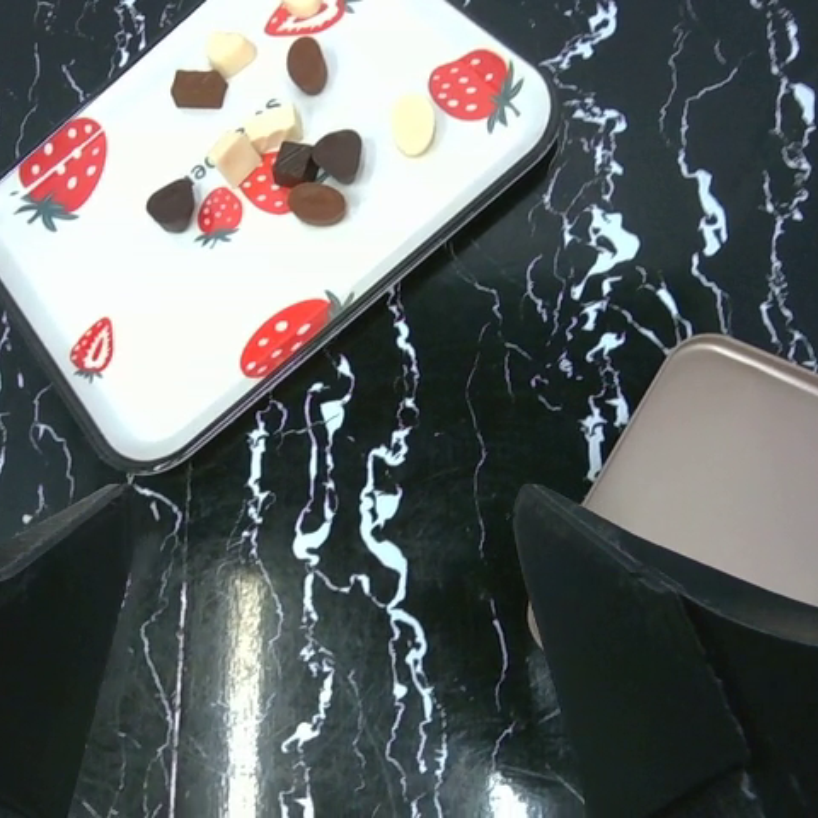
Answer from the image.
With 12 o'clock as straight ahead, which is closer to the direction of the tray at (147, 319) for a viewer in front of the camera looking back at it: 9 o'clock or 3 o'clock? 3 o'clock
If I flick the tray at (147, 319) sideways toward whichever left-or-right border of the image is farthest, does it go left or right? right
